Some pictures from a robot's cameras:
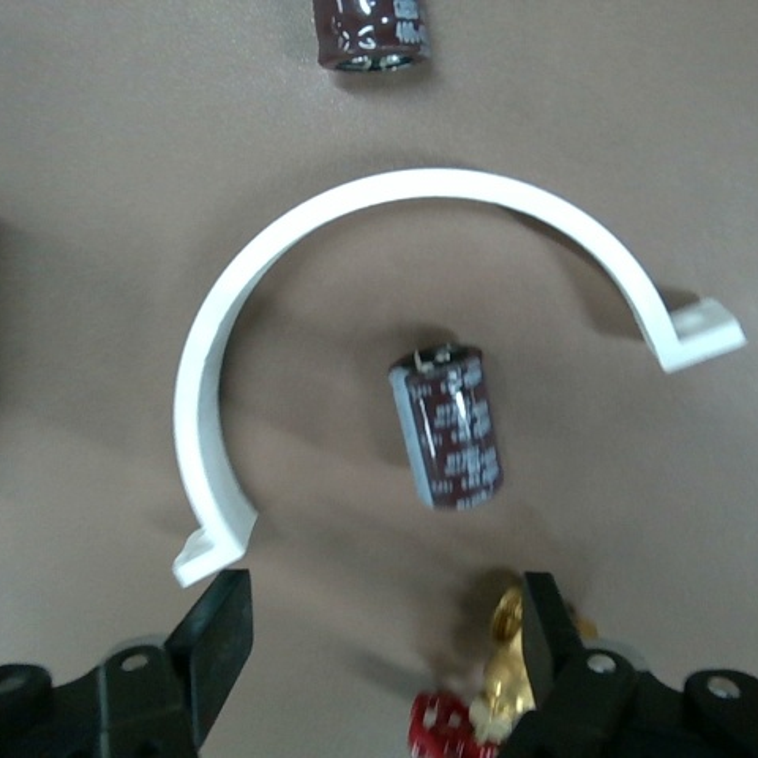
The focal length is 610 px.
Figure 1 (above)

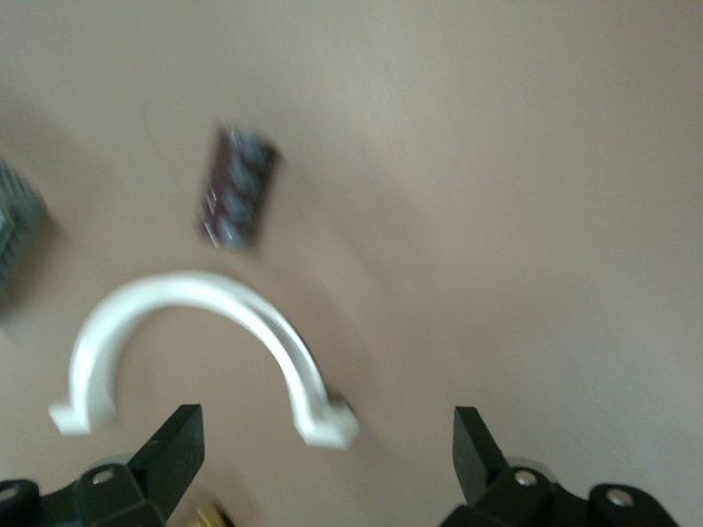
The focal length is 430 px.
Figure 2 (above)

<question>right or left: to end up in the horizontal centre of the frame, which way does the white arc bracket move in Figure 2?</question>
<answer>Right</answer>
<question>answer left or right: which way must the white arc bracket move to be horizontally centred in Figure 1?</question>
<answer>Left</answer>
